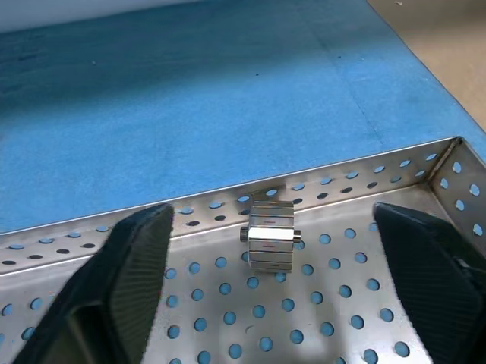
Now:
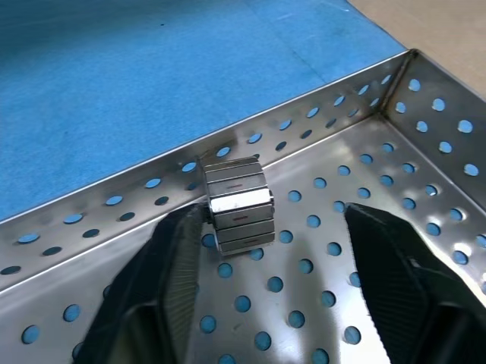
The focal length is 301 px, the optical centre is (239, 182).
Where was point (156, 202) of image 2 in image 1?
[215, 218]
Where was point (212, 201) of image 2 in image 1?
[250, 229]
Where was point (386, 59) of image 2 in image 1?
[432, 141]
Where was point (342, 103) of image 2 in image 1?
[383, 171]
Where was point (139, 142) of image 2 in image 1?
[216, 168]
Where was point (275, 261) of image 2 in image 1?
[293, 286]
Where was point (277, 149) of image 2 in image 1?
[319, 198]
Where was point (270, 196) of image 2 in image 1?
[295, 235]
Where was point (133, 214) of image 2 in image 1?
[198, 222]
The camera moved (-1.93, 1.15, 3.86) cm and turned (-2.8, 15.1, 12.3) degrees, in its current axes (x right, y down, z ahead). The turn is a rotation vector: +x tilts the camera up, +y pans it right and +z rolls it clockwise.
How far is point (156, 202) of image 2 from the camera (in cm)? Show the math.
In image 1: (215, 218)
Lens distortion: small
Corrected for the turn = (215, 218) rotated by (2.8, -15.1, -12.3) degrees = (140, 218)
Shift in x = 140 − 156 = -16 px
Pixels from centre = 140 − 239 = -99 px
Depth = (focal length × move right − pixels from centre × move ahead) ÷ shift = (301 × (-1.93) − (-99) × 3.86) ÷ (-16) = (-580.93 − (-382.14)) ÷ (-16) = -198.79 ÷ (-16) = 12.4 cm
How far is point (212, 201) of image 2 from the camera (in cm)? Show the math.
In image 1: (250, 229)
Lens distortion: small
Corrected for the turn = (250, 229) rotated by (2.8, -15.1, -12.3) degrees = (179, 220)
Shift in x = 179 − 212 = -33 px
Pixels from centre = 179 − 239 = -60 px
Depth = (focal length × move right − pixels from centre × move ahead) ÷ shift = (301 × (-1.93) − (-60) × 3.86) ÷ (-33) = (-580.93 − (-231.6)) ÷ (-33) = -349.33 ÷ (-33) = 10.6 cm
